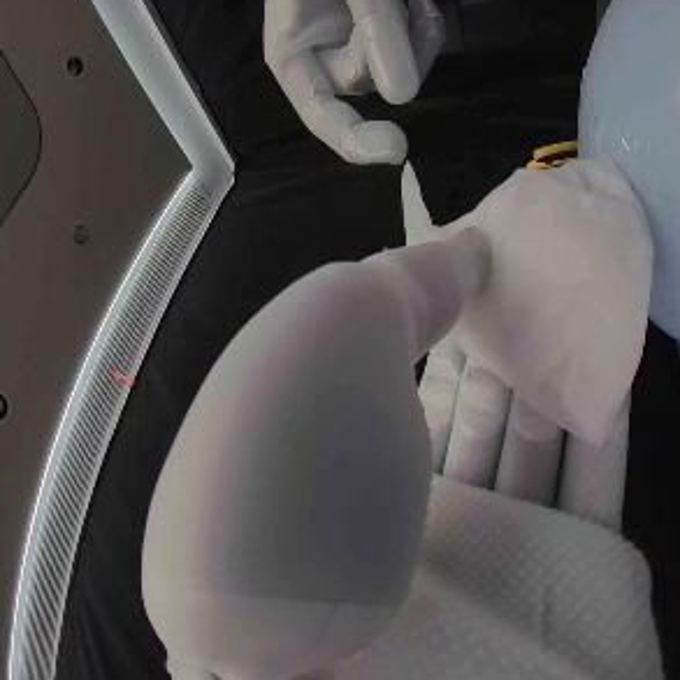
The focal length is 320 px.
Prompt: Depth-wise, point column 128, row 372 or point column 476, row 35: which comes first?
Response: point column 476, row 35

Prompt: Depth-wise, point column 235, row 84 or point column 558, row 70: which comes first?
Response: point column 558, row 70

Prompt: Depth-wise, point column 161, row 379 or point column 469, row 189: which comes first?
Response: point column 469, row 189

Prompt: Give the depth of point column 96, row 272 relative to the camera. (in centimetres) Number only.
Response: 106.3

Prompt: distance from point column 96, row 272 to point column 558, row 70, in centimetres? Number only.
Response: 175.6

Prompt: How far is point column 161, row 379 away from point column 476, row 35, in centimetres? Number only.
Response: 146.4

